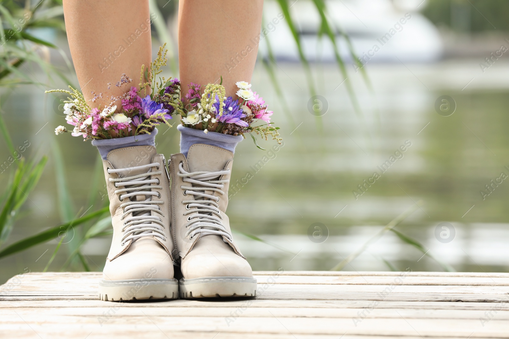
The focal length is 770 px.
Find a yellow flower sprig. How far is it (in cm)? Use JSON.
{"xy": [152, 71], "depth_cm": 112.3}
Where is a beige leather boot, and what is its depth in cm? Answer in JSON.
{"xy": [138, 227], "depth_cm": 109.6}
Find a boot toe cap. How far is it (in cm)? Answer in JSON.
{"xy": [140, 265], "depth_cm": 103.6}
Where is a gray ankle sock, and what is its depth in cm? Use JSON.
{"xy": [124, 143], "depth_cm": 110.8}
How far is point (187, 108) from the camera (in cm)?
112.7
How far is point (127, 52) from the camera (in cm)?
109.2
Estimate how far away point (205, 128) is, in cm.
112.5
